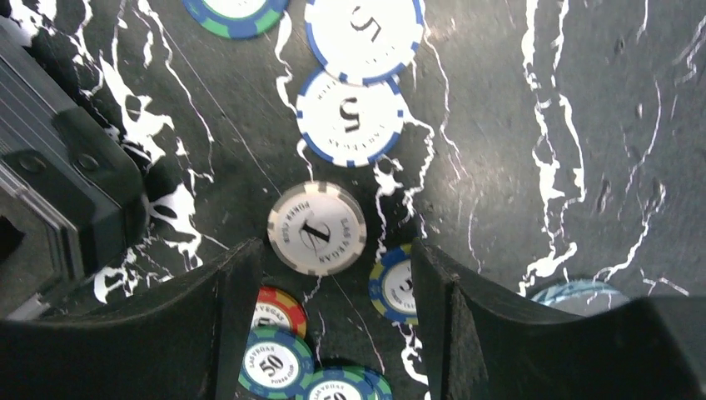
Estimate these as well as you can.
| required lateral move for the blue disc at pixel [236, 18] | Left |
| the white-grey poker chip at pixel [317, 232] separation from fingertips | 0.009 metres |
